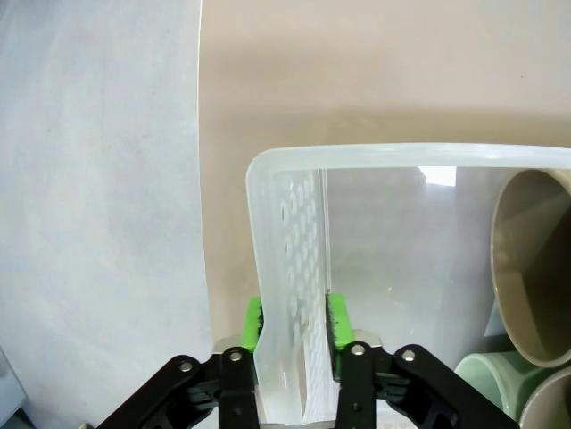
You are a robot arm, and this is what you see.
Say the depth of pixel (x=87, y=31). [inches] 39.8 inches.
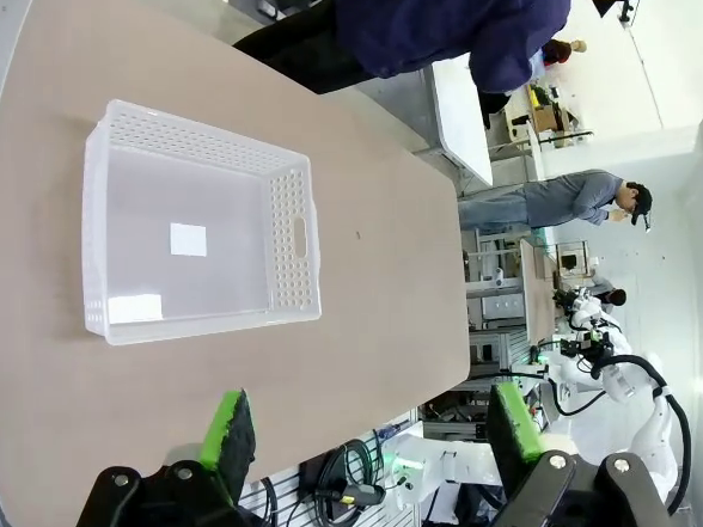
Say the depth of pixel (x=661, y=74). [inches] 116.6 inches.
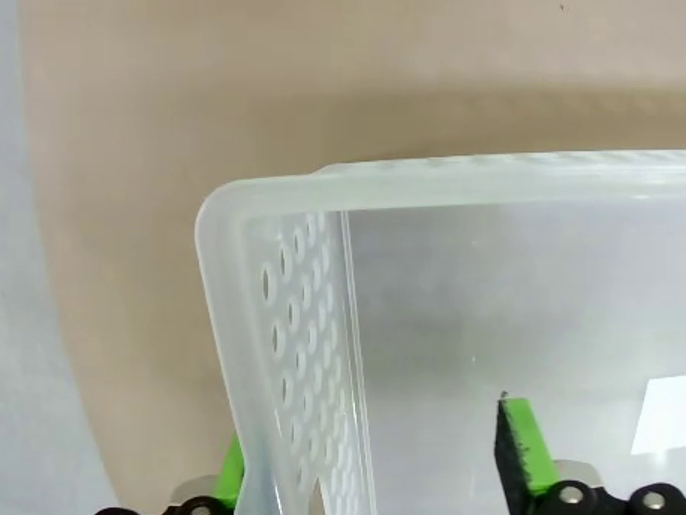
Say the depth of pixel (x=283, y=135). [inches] 6.1 inches.
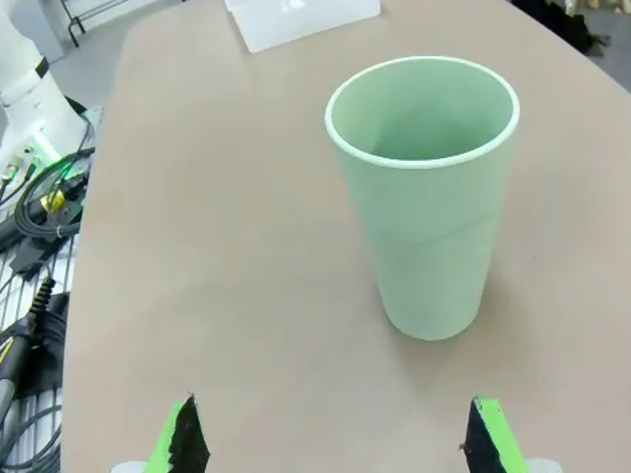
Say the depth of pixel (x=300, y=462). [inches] 10.7 inches.
